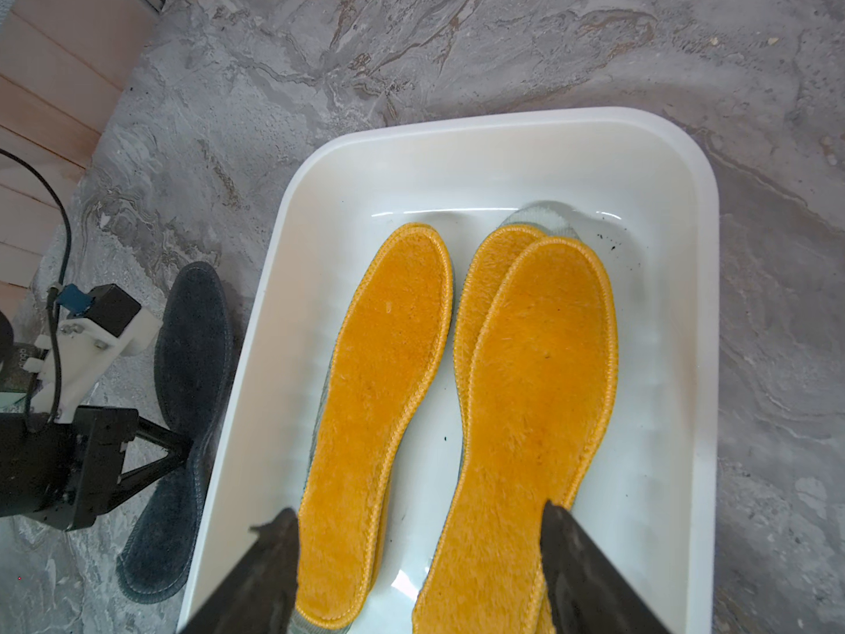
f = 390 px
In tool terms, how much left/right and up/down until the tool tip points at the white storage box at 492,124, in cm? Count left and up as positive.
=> [-3.7, +7.5]
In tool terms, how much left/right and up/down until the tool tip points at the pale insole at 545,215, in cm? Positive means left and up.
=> [-7.6, +2.5]
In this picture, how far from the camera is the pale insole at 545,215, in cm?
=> 25.2
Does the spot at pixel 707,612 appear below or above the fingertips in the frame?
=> below
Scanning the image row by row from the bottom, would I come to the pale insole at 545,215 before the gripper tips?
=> no
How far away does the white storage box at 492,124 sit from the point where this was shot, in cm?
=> 22.8
